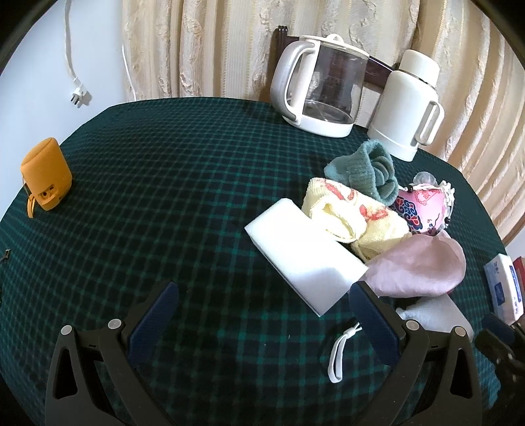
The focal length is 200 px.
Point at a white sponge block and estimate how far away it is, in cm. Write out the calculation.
Location: (305, 259)
Opposite edges: (280, 274), (326, 231)
Apparent span = √((326 − 280)² + (274 − 231)²) = 63 px
Actual span ≈ 4.4 cm
Depth = focal length × actual span / apparent span = 200 × 4.4 / 63 = 14.0 cm
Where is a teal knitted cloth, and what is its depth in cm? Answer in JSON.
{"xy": [364, 170], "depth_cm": 18.4}
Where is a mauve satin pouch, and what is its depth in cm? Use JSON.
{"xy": [420, 265], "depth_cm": 11.6}
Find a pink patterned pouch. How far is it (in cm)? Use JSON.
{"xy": [423, 210], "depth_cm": 16.9}
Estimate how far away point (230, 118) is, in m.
0.336
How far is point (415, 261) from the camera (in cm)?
12.0
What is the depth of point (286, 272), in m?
0.130
